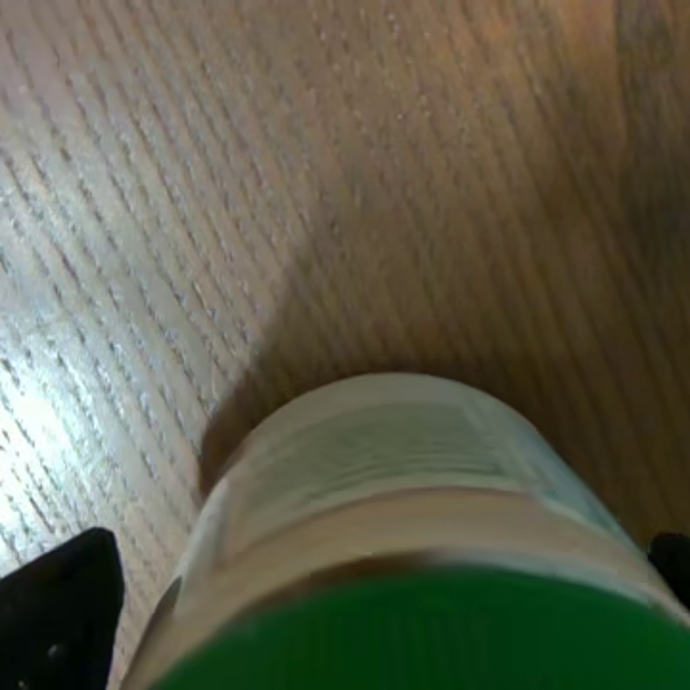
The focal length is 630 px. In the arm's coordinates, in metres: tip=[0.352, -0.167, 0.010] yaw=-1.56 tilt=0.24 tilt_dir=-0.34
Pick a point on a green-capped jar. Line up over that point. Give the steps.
Green-capped jar: at (391, 451)
Going straight down, the gripper lands at: (361, 501)
Gap right in the image ≈ 0.002 m
Gap up in the image ≈ 0.023 m
Image right, in the arm's axes = (cos(yaw), sin(yaw)) = (cos(-1.56), sin(-1.56)) = (0.011, -1.000)
Image up, in the arm's axes = (-sin(yaw), cos(yaw)) = (1.000, 0.011)
Move = gap right * image right + gap up * image up = 0.002 * (0.011, -1.000) + 0.023 * (1.000, 0.011) = (0.023, -0.002) m
New position = tip + move = (0.352, -0.167) + (0.023, -0.002) = (0.375, -0.169) m
Distance to move = sqrt(0.023^2 + (-0.002)^2) = 0.023 m
Lined up to begin with (within 0.02 m)? 0.023 >= 0.02, so no
